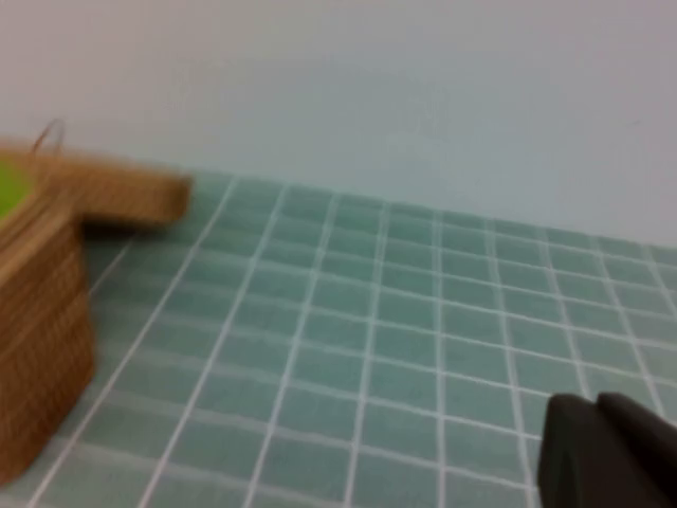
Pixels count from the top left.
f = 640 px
Along the camera's viewing axis, pixel (303,135) is 60.2 centimeters out.
Along the camera's viewing axis, the basket @ (37,319) is 31.9 centimeters out.
Along the camera's viewing axis, pixel (294,369) is 42.5 centimeters out.
Along the camera's viewing axis, pixel (207,102) is 59.0 centimeters out.
Along the camera's viewing axis, pixel (21,116) is 61.3 centimeters out.
Along the camera's viewing axis, pixel (129,211) is 43.2 centimeters out.
Along the camera's viewing axis, pixel (168,43) is 56.2 centimeters out.
